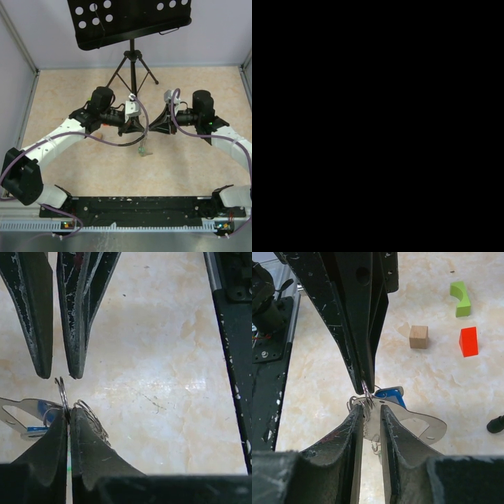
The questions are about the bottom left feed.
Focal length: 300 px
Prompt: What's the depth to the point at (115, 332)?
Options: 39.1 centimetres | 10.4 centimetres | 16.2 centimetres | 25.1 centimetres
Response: 39.1 centimetres

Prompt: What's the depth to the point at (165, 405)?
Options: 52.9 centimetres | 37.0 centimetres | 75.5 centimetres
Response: 37.0 centimetres

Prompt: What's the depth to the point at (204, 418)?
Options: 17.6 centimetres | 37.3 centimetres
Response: 37.3 centimetres

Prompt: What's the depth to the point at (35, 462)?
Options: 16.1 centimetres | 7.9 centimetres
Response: 7.9 centimetres

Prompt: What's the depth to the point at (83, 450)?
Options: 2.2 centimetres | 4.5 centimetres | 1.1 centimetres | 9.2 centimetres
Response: 9.2 centimetres

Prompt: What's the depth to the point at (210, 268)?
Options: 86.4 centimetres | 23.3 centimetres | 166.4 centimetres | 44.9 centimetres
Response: 44.9 centimetres

